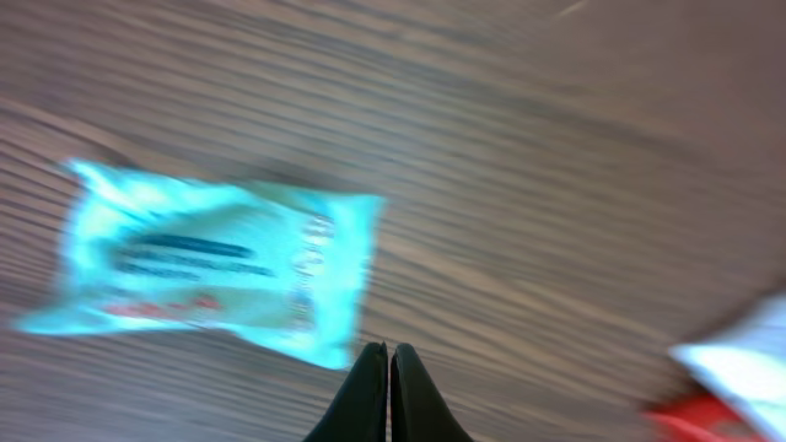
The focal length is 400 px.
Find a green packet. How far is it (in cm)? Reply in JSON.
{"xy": [194, 253], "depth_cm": 16.0}
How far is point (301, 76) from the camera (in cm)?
19.6
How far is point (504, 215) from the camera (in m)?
0.225
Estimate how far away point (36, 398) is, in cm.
17.0
